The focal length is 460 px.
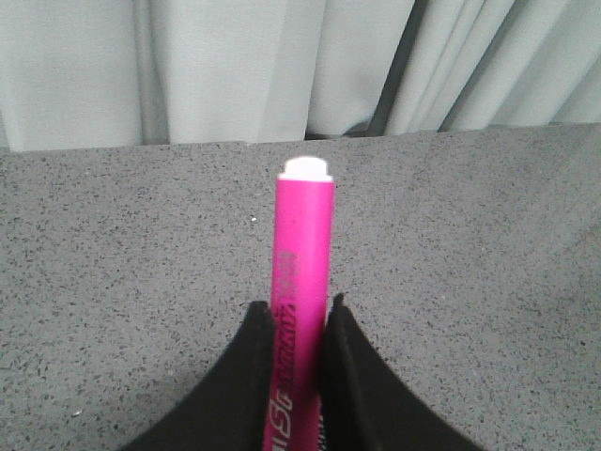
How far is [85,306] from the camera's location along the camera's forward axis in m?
0.26

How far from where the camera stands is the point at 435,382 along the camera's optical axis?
0.29 m

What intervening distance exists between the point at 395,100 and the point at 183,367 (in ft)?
1.09

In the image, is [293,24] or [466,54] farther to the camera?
[466,54]

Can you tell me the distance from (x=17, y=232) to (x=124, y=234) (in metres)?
0.06

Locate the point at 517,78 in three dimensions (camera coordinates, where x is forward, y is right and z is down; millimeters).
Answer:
(508, 237, -138)

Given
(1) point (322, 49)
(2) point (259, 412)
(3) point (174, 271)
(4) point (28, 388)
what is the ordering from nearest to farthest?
(2) point (259, 412)
(4) point (28, 388)
(3) point (174, 271)
(1) point (322, 49)

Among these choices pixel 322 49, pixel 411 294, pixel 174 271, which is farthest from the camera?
pixel 322 49

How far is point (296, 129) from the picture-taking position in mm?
428

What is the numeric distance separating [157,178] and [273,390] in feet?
0.90

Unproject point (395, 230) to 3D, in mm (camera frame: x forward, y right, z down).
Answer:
(377, 77, 21)

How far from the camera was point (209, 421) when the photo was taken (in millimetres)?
65

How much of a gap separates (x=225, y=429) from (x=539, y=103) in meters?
0.61

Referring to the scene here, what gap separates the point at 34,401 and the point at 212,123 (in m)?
0.24

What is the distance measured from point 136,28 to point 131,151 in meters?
0.09

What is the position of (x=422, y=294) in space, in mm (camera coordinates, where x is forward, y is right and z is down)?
(335, 88, 65)

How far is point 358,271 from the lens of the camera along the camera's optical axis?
0.34 m

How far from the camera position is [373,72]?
442 mm

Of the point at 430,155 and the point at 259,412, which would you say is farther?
the point at 430,155

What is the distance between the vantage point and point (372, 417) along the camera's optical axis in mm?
66

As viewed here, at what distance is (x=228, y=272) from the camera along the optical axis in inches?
11.99

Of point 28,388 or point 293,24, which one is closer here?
point 28,388

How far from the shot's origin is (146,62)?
348mm
